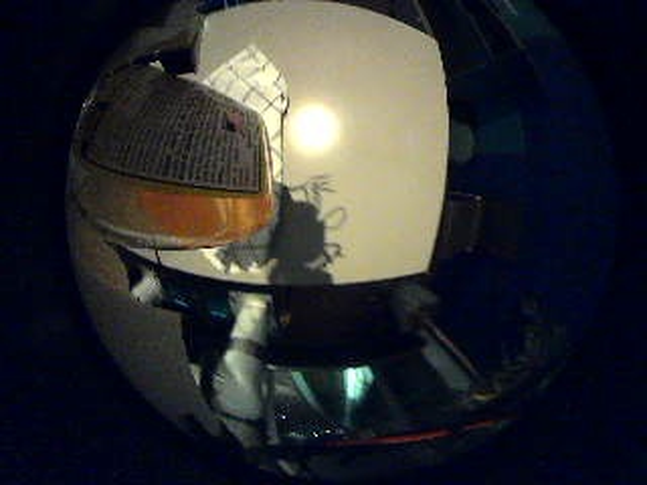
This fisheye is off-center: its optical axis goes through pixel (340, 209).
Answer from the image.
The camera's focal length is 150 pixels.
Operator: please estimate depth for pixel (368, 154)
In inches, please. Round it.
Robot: 12 in
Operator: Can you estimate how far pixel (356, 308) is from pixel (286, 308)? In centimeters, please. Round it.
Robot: 66 cm
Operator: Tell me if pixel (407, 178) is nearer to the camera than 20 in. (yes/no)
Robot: Yes
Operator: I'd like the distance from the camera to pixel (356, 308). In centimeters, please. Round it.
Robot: 127 cm
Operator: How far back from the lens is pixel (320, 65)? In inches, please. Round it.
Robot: 10 in
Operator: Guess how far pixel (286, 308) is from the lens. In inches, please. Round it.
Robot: 40 in
